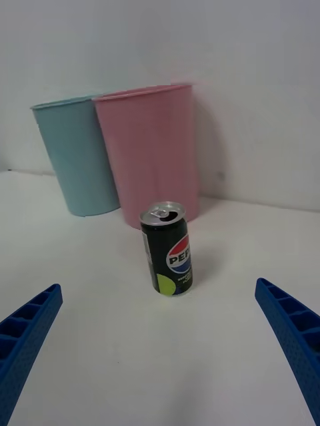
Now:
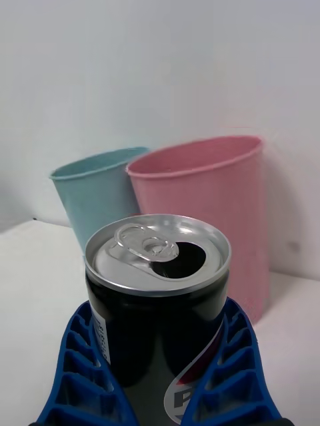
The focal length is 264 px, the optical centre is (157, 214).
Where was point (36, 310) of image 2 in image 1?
[14, 225]
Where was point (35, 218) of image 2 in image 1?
[10, 169]
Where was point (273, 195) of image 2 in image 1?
[205, 133]
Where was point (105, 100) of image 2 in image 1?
[78, 51]
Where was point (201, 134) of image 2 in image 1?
[154, 83]
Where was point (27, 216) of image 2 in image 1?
[3, 167]
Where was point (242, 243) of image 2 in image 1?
[173, 155]
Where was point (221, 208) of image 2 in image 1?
[158, 125]
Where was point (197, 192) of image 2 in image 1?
[140, 111]
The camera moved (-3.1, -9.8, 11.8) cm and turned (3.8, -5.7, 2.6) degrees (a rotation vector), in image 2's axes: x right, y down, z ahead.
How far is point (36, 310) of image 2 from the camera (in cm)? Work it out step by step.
Same point in image 1: (14, 225)
Lens distortion: small
Without the rotation = (14, 225) rotated by (-3.8, 5.7, -2.6) degrees = (47, 247)
Shift in y = 247 - 310 = -63 px
Pixels from centre = 247 - 214 = 33 px
Depth = (focal length * move down - pixels from centre * move ahead) / shift = (264 * (-9.8) - 33 * 11.8) / (-63) = (-2587.2 - 389.4) / (-63) = -2976.6 / (-63) = 47.2 cm
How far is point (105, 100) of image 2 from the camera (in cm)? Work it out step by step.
Same point in image 1: (78, 51)
Lens distortion: too large to triangulate
Depth by eye ~ 48.4 cm
